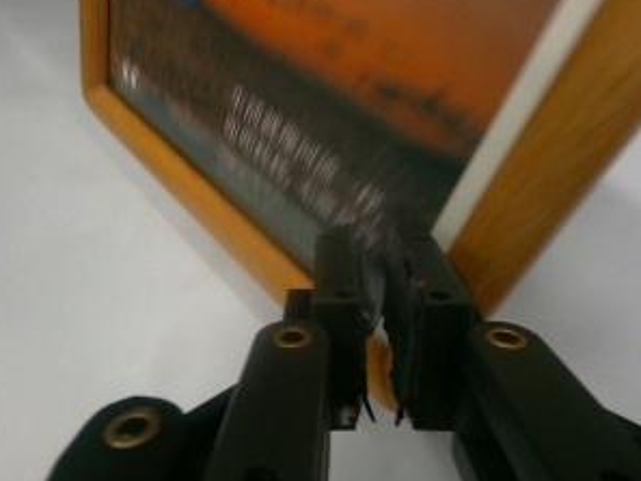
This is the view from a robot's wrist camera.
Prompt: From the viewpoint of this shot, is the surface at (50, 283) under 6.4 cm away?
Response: No.

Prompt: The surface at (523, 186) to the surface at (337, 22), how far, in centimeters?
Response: ~5.2 cm.

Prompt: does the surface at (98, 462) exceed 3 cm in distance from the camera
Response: Yes.

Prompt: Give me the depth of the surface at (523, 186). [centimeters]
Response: ~8.2 cm.

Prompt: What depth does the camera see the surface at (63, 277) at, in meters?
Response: ~0.158 m.

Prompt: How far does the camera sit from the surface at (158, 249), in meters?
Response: ~0.162 m.

